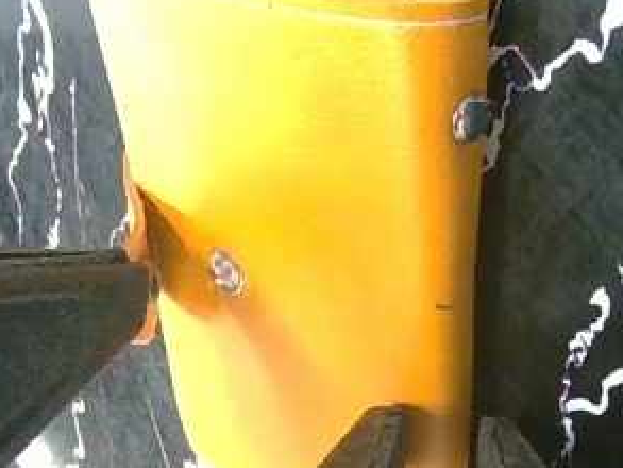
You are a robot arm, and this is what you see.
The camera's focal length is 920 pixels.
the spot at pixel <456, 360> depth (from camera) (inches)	5.5
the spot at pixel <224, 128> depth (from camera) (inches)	6.0
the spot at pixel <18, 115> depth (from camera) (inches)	11.0
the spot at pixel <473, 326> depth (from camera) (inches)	5.5
